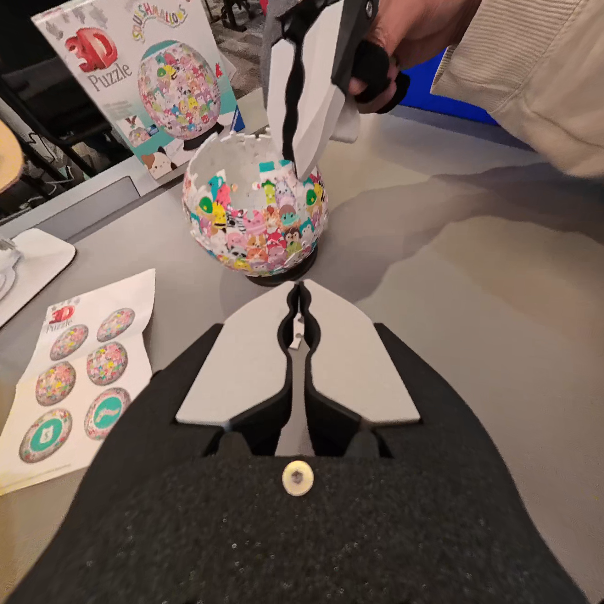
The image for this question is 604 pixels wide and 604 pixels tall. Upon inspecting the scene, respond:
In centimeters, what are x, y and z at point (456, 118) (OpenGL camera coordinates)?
(21.9, 25.9, -35.8)

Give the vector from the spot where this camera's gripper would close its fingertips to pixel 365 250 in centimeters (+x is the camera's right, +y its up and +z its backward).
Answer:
(7.0, 4.6, -13.1)

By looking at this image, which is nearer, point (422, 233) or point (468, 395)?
point (468, 395)

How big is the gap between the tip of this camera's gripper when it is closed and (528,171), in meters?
0.321

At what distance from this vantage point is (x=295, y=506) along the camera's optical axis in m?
0.045

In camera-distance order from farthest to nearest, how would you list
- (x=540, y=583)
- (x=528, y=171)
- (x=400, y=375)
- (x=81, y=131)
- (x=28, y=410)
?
(x=81, y=131), (x=528, y=171), (x=28, y=410), (x=400, y=375), (x=540, y=583)

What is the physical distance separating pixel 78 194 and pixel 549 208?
700 mm

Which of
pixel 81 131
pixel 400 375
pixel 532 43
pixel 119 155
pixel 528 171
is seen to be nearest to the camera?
pixel 400 375

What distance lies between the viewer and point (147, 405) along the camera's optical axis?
0.066 meters

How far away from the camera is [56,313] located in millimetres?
320

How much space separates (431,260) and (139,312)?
32.3cm

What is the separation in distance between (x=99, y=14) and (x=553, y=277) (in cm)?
55.6

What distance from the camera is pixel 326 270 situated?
0.272 m

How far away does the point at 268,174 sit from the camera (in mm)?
177

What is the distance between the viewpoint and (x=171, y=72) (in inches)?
14.32

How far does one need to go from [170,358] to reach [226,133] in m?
0.411

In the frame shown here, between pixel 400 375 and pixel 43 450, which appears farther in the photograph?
pixel 43 450

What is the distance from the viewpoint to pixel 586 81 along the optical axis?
0.176 m

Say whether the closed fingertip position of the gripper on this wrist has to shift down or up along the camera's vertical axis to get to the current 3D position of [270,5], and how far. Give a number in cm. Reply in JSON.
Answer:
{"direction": "up", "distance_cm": 20.0}

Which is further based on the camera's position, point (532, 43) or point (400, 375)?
point (532, 43)

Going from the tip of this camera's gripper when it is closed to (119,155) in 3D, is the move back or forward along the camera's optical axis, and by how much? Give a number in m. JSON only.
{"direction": "forward", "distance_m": 1.455}

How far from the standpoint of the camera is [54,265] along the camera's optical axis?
36.7 centimetres

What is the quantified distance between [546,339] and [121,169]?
66.6 cm

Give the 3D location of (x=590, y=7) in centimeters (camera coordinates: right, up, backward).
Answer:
(17.9, 18.3, -15.7)

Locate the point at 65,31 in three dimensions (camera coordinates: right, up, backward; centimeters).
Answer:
(-26.9, 30.9, -28.9)

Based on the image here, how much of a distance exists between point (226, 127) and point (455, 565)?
0.561 m

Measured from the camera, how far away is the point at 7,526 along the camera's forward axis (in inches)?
8.11
